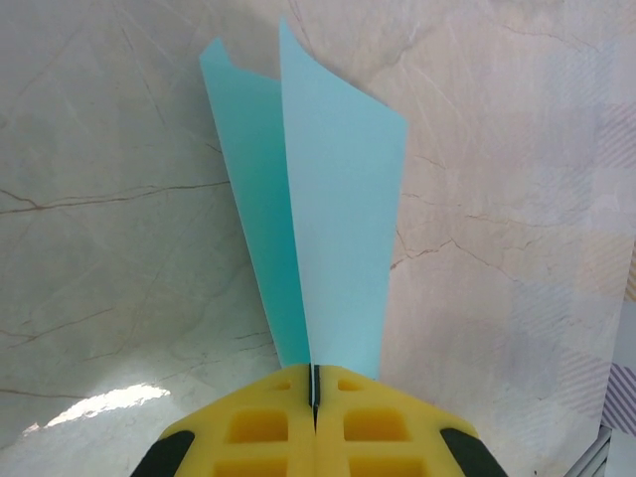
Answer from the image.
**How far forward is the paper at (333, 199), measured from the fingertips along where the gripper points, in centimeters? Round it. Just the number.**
6

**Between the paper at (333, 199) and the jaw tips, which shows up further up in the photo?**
the paper at (333, 199)

